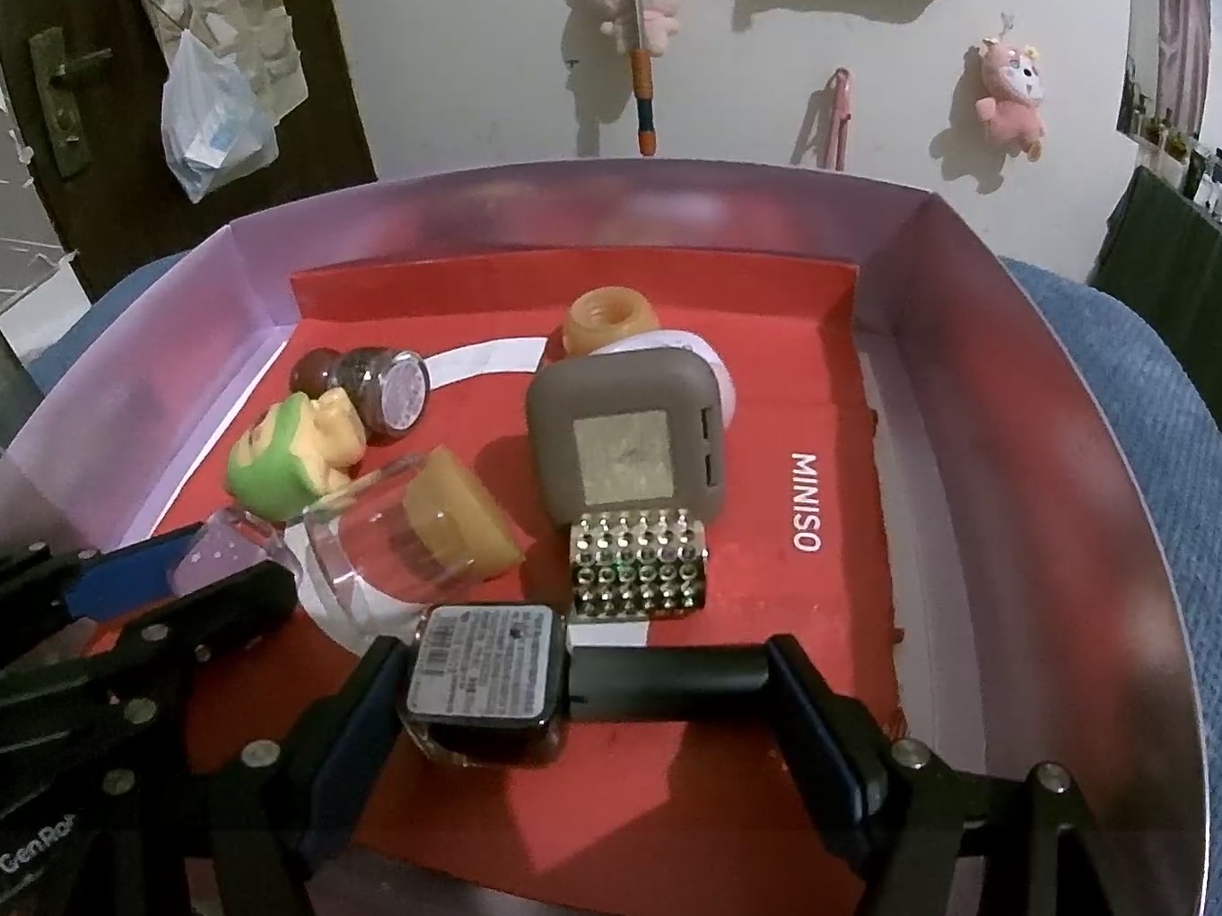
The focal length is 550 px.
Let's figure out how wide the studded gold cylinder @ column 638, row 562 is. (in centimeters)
Approx. 3.0cm.
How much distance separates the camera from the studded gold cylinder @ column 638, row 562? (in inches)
Approx. 4.7in.
